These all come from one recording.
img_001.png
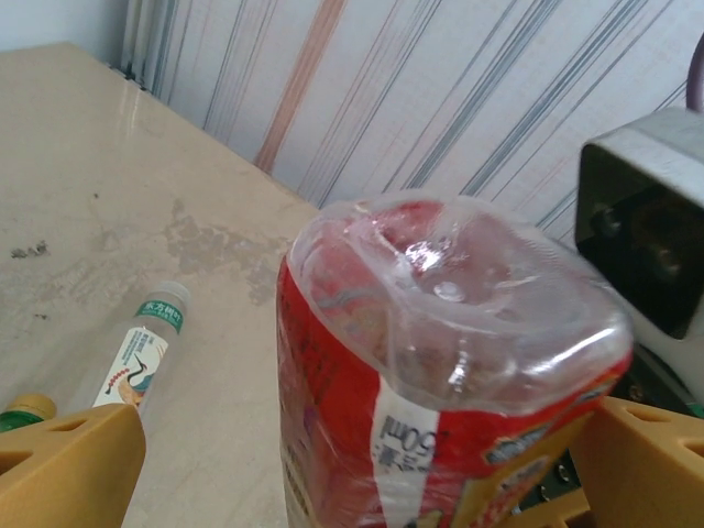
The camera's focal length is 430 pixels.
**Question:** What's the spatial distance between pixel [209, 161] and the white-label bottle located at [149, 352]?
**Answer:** 35.5 cm.

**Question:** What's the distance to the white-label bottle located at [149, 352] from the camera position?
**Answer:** 32.4 cm.

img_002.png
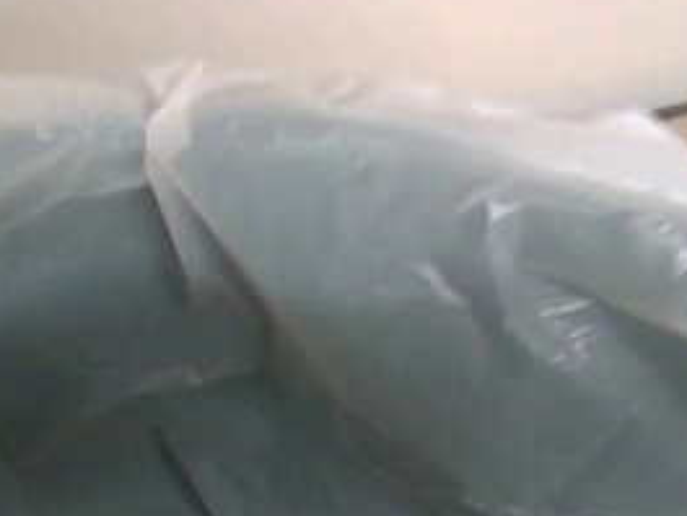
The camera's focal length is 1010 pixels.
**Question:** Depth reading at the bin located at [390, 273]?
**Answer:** 12.4 cm.

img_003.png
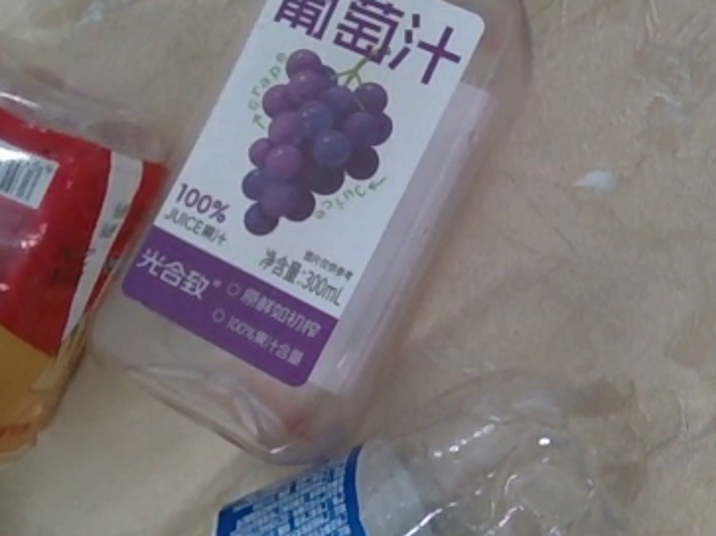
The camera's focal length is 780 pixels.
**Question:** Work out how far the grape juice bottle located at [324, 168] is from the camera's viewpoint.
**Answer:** 17.9 cm.

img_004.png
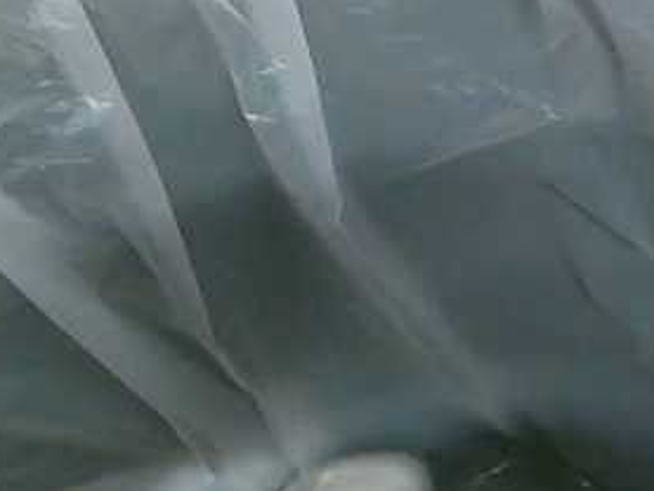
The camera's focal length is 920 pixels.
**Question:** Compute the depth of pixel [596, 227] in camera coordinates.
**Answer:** 16.8 cm.

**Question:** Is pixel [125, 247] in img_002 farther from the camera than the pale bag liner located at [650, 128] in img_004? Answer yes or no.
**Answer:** No.

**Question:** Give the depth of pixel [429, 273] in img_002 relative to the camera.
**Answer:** 12.4 cm.

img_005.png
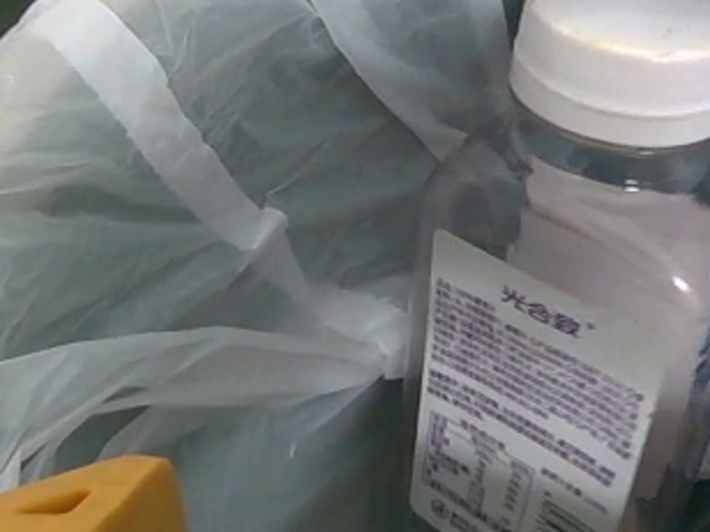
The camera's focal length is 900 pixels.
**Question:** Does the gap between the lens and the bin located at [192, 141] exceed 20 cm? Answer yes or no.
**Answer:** No.

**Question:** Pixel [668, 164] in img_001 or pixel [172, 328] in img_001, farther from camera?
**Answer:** Pixel [172, 328] in img_001.

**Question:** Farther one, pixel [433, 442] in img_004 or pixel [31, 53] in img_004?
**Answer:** Pixel [433, 442] in img_004.

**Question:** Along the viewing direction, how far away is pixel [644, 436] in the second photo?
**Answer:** 13.6 cm.

